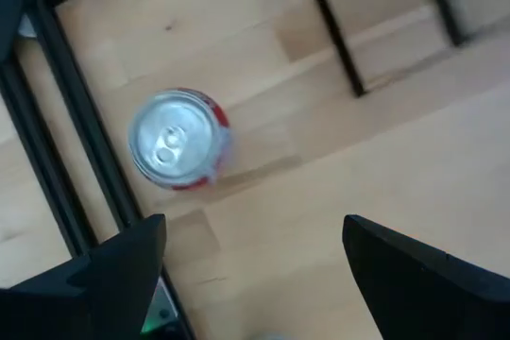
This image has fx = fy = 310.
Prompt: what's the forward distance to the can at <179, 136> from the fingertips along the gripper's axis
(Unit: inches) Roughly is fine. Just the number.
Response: 3

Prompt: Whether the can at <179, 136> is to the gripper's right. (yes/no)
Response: No.

